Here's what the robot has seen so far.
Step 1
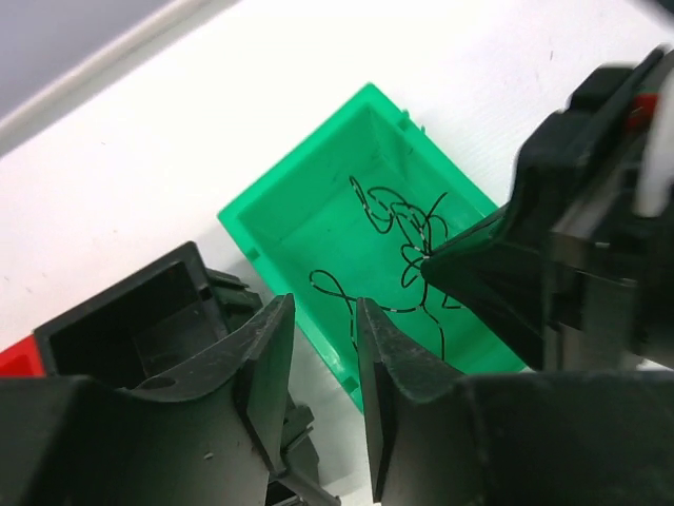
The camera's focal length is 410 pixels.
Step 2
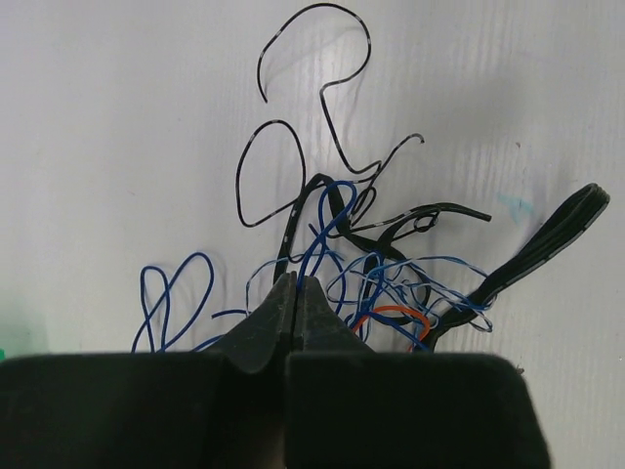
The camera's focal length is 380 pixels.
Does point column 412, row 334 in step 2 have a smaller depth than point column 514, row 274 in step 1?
no
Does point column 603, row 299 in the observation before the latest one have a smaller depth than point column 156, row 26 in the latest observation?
yes
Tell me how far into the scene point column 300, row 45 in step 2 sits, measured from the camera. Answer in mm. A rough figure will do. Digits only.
202
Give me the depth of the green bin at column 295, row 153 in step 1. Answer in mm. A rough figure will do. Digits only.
239
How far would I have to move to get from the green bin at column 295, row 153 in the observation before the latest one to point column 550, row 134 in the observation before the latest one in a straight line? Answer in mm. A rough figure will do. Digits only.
159
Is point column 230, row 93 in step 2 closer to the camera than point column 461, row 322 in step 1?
yes
